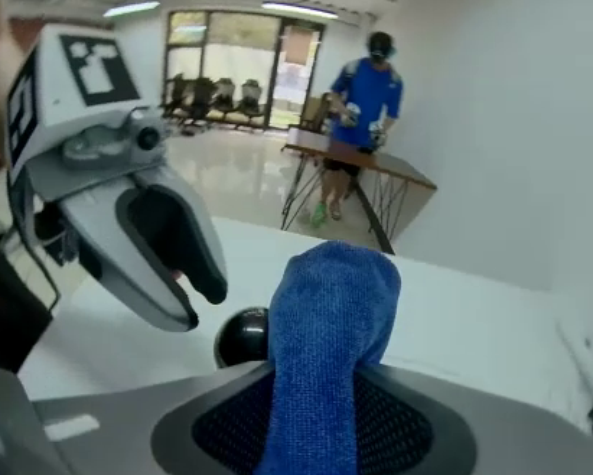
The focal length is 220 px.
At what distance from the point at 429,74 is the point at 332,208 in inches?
57.32

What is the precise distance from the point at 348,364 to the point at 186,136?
4305 mm

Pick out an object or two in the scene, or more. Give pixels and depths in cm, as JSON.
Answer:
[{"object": "person", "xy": [361, 96], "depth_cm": 150.3}, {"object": "wooden table", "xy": [368, 160], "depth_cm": 128.2}, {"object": "cloth", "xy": [329, 325], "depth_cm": 9.5}]

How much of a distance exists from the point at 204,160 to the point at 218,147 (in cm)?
59.4

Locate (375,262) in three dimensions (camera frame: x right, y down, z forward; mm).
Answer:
(43, 13, 113)

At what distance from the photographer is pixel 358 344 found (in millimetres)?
92

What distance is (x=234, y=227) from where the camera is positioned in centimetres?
41.1

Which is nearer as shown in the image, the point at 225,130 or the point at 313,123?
the point at 313,123

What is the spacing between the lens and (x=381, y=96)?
148.3 centimetres

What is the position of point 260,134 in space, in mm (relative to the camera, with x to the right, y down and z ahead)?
(-749, -2070, 4240)

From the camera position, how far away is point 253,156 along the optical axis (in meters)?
3.15

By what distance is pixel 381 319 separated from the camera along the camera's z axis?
101mm

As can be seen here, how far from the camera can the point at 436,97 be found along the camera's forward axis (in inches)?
49.87

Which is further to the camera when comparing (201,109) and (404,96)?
(201,109)

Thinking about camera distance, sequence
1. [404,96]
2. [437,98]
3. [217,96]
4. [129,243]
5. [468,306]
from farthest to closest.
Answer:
1. [217,96]
2. [404,96]
3. [437,98]
4. [468,306]
5. [129,243]

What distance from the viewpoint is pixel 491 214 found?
0.79 m

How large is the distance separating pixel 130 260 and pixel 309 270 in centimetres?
10.0

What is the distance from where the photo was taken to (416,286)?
369 mm
